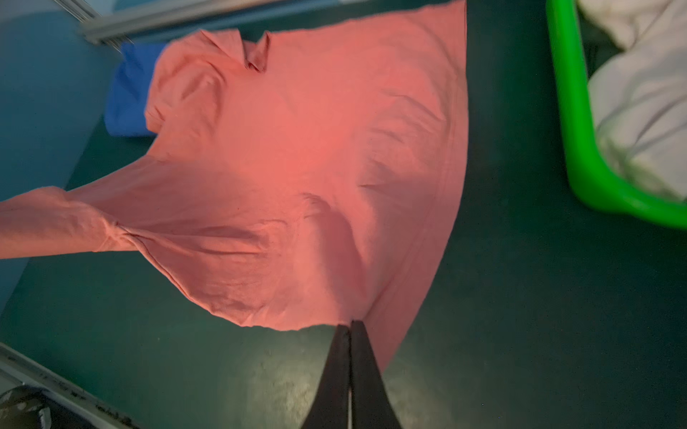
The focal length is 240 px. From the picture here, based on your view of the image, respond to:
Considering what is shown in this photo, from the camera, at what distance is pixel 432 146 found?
312 mm

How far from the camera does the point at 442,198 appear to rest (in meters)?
0.295

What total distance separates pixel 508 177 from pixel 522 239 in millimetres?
72

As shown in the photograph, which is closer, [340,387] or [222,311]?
[340,387]

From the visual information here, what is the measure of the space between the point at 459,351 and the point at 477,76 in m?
0.343

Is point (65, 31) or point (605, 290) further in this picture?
point (65, 31)

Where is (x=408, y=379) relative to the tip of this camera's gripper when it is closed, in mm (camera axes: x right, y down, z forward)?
(73, 129, 168)

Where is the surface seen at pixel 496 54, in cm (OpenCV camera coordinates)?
(22.6, -20.6, 35.3)

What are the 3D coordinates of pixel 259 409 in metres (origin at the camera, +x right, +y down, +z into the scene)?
(-0.103, 0.238, 0.296)

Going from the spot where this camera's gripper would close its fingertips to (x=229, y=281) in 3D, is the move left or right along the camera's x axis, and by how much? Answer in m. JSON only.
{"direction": "left", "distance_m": 0.145}

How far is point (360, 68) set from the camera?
384 mm

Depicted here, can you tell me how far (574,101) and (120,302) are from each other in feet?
2.191

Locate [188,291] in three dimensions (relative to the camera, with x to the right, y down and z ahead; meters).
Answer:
(-0.183, 0.098, 0.287)

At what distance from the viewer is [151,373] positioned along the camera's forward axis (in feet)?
1.158

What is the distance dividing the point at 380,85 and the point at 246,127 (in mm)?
234

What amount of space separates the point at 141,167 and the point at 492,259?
0.538m

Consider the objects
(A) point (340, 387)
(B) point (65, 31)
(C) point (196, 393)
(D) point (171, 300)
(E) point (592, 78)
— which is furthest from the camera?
(B) point (65, 31)

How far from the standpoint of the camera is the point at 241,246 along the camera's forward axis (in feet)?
1.086

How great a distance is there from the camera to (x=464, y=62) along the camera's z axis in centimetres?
35.4

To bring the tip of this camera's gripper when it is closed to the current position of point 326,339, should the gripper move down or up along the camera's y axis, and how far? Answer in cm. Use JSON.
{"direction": "down", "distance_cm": 10.7}

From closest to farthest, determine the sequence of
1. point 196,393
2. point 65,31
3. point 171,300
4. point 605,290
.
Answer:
1. point 605,290
2. point 196,393
3. point 171,300
4. point 65,31

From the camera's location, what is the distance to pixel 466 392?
24.6cm

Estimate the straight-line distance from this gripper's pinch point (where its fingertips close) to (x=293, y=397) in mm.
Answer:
264

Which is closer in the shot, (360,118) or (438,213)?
(438,213)

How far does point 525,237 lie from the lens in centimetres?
27.3

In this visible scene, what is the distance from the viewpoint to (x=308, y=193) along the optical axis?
1.136 feet

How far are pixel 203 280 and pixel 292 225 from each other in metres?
0.127
